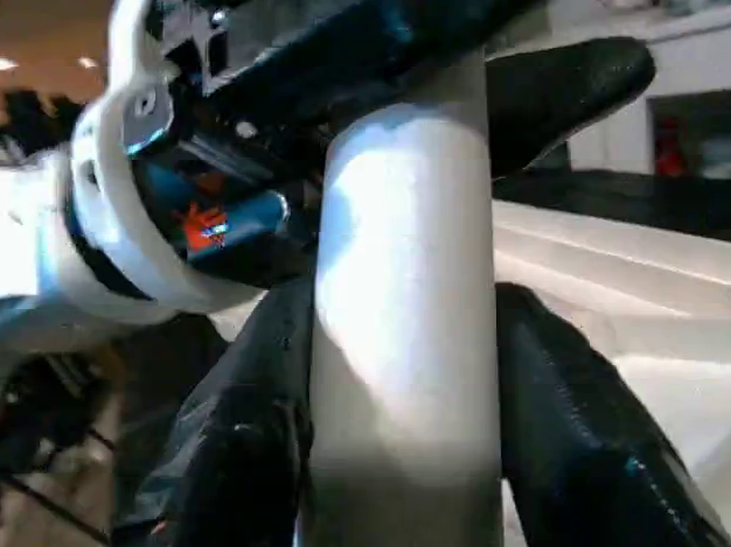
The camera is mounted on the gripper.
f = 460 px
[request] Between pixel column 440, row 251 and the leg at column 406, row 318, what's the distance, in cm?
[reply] About 1.6 cm.
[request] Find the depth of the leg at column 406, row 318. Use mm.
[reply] About 84 mm.
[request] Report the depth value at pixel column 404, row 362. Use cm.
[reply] About 8.1 cm.
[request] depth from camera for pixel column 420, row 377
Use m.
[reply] About 0.080 m.
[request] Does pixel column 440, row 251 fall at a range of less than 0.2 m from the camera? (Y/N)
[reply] Y.
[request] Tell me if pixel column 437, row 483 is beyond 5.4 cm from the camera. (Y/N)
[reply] Y.
